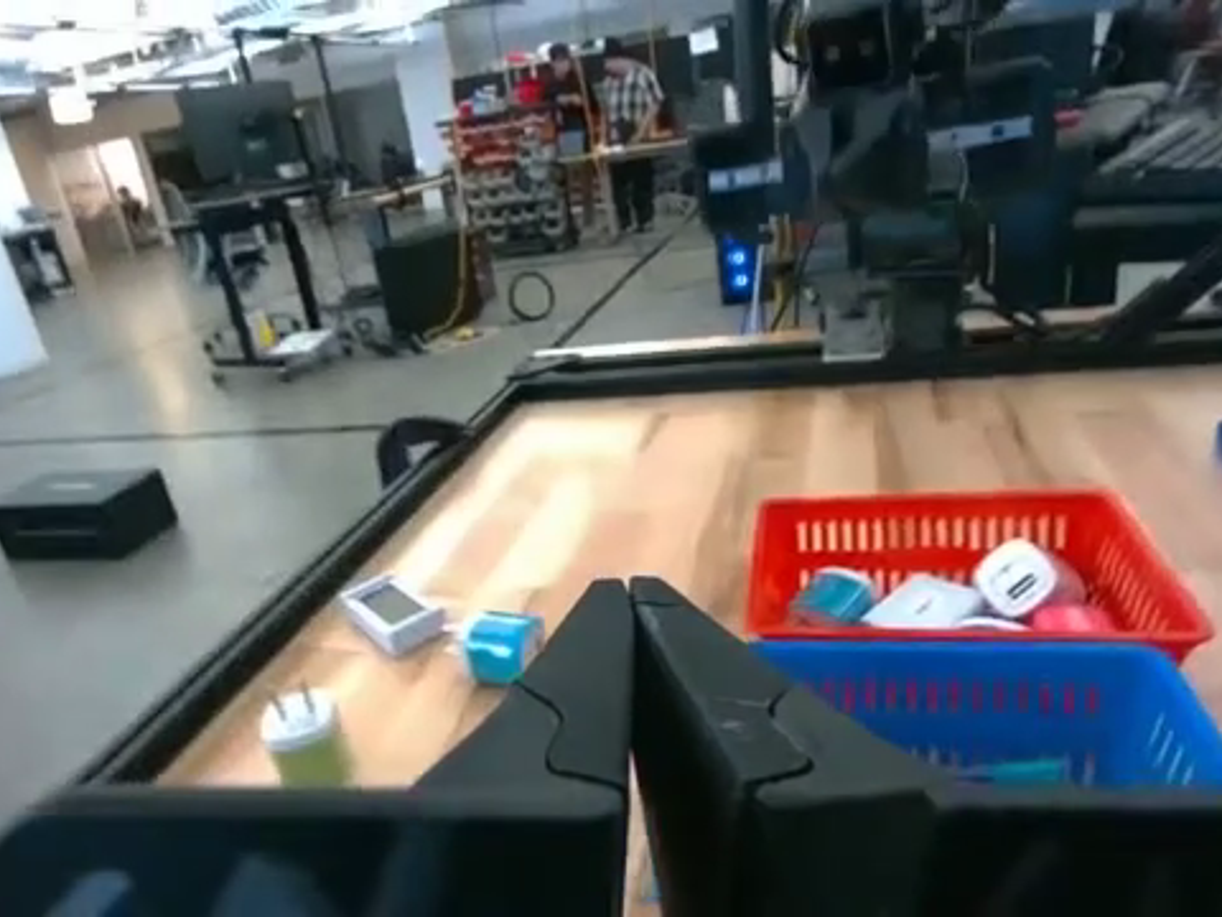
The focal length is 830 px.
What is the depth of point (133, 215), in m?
5.536
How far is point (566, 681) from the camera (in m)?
0.074
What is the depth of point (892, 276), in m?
0.666
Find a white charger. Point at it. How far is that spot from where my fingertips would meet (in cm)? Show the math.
Where the fingertips would meet: pixel (628, 610), depth ~ 11.0 cm
White charger: pixel (1029, 582), depth ~ 33.8 cm
Ahead = object depth - fingertip depth = 33.8 - 11.0 = 22.8 cm
Right of the fingertips ~ 18.7 cm
Down from the fingertips ~ 2.9 cm
Total distance = sqrt(ahead**2 + right**2 + down**2) = sqrt(22.8**2 + 18.7**2 + 2.9**2) = 29.6 cm
